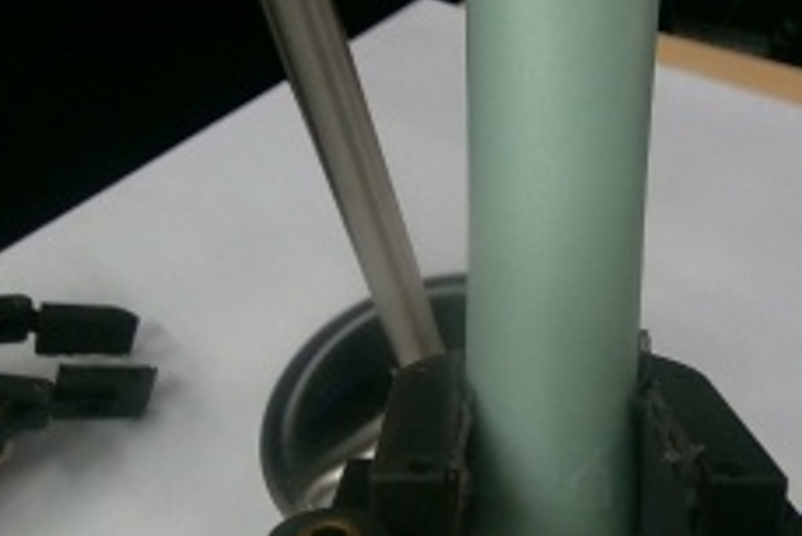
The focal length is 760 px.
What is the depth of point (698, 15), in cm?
161.6
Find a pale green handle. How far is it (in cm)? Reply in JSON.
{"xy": [558, 15], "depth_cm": 8.7}
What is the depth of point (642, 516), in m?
0.092
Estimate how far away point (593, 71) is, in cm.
8.9
